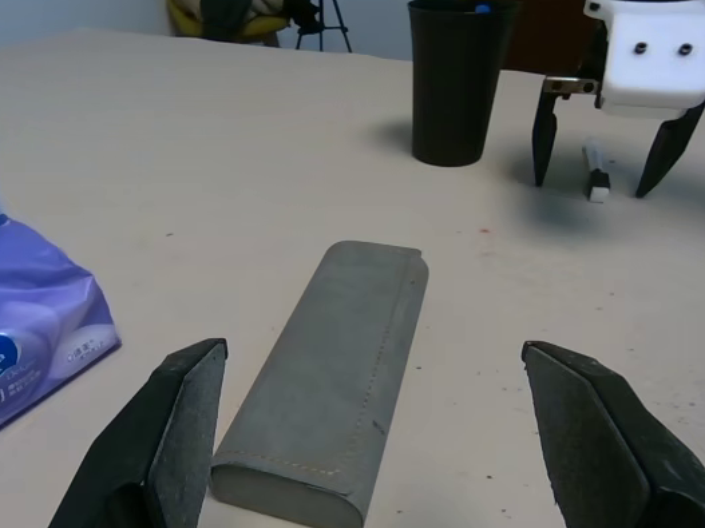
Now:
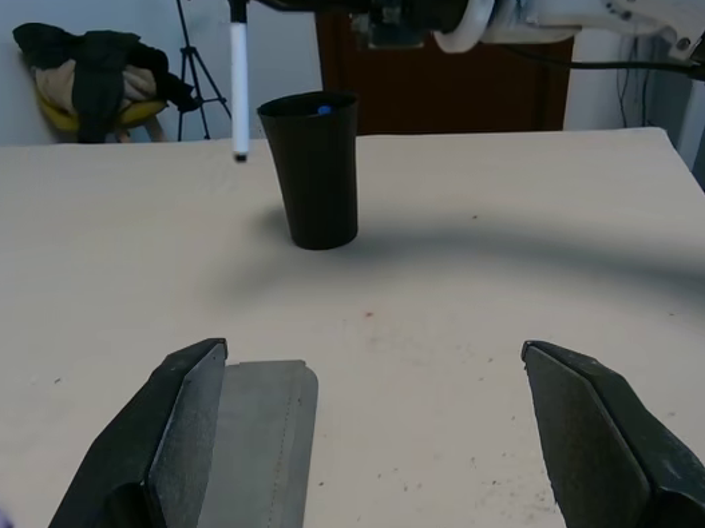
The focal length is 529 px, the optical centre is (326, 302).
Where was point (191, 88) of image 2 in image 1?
[316, 10]
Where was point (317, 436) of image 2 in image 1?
[420, 326]
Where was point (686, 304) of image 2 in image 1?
out of view
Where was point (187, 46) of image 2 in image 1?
out of view
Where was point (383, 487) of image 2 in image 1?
[483, 382]
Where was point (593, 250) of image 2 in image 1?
out of view
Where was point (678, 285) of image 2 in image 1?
out of view
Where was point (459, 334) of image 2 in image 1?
[581, 264]
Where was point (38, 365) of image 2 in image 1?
[153, 219]
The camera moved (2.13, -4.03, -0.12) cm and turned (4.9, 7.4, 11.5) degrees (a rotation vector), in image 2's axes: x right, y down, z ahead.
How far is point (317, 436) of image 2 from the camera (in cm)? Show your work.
Same point in image 1: (420, 326)
Lens distortion: small
With the camera's turn undone = (420, 326) rotated by (-4.9, -7.4, -11.5) degrees = (359, 358)
Disparity in y = 358 - 436 = -78 px
Pixels from centre = 358 - 302 = 56 px
Depth = (focal length * move down - pixels from centre * move ahead) / disparity = (529 * (-4.03) - 56 * (-0.12)) / (-78) = (-2131.87 - (-6.72)) / (-78) = -2125.15 / (-78) = 27.2 cm
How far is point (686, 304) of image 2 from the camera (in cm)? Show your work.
Same point in image 1: out of view, so can't triangulate
Estimated depth ~ 31.9 cm
